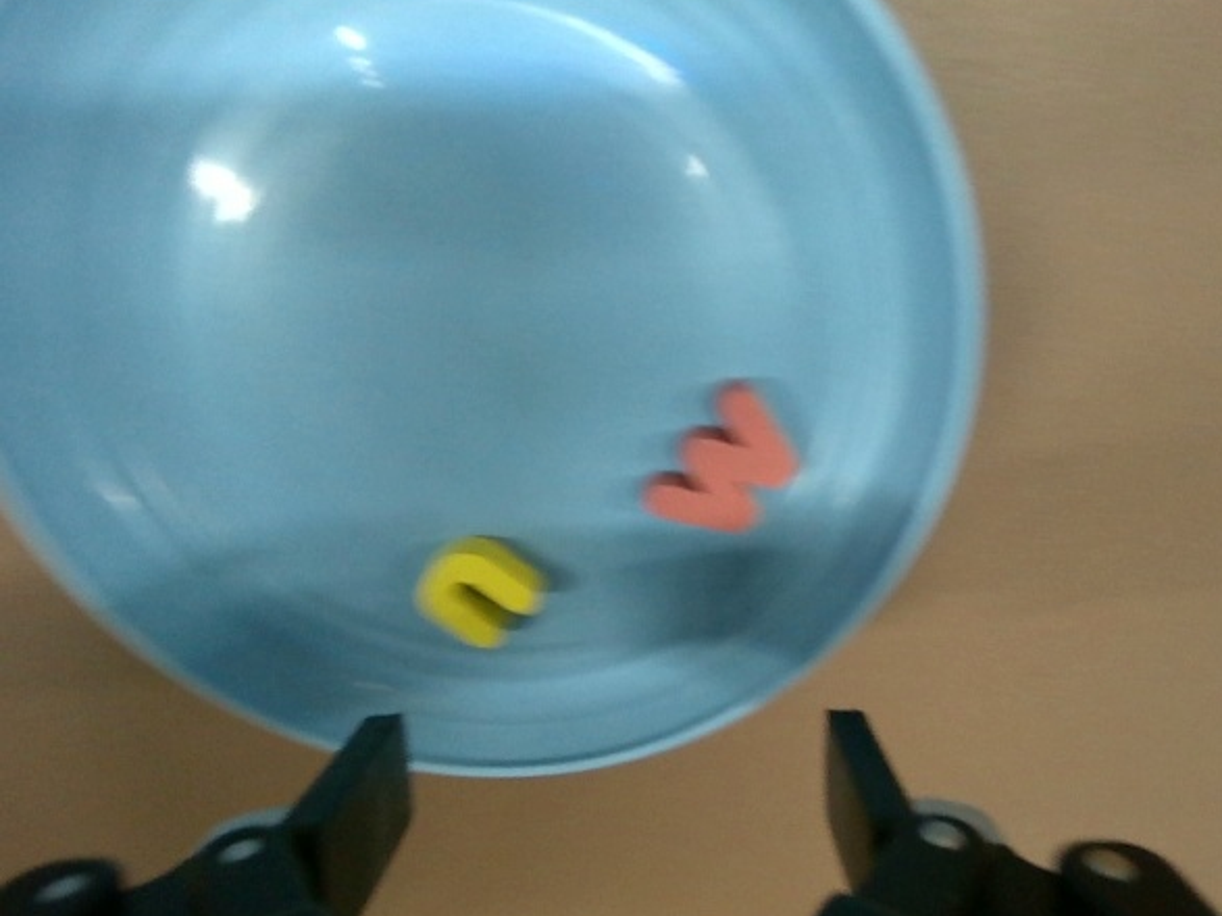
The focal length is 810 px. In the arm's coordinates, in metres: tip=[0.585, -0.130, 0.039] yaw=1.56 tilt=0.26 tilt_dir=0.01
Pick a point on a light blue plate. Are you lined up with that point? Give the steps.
Light blue plate: at (400, 236)
Going straight down, the gripper lands at: (624, 628)
Gap right in the image ~ -0.043 m
Gap up in the image ~ 0.094 m
Image right, in the arm's axes = (cos(yaw), sin(yaw)) = (cos(1.56), sin(1.56)) = (0.011, 1.000)
Image up, in the arm's axes = (-sin(yaw), cos(yaw)) = (-1.000, 0.011)
Move = gap right * image right + gap up * image up = -0.043 * (0.011, 1.000) + 0.094 * (-1.000, 0.011) = (-0.094, -0.042) m
Target = tip + move = (0.585, -0.130) + (-0.094, -0.042) = (0.491, -0.172) m
Length of the move = sqrt((-0.094)**2 + (-0.042)**2) = 0.103 m
Lined up (within 0.02 m)? 0.103 >= 0.02, so no
